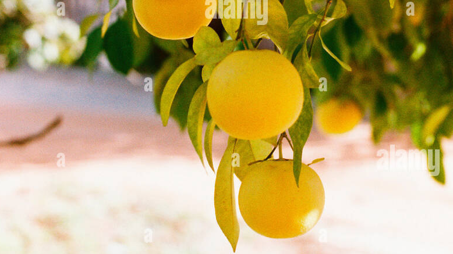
Does a 2 inches opening suffice to grasp the ripe citrus fruit at (254, 94) across its width? True or false?
=> false
How wide is the yellow fruit with green leaf at (280, 199), so I know how far to open the claw, in inches? Number only.
=> 3.0
Check the length of the green leaf at (226, 200). [inches] Number only.
=> 3.9
what is distance of the ripe citrus fruit at (254, 94) to the camera
[inches] Number only.
=> 30.5
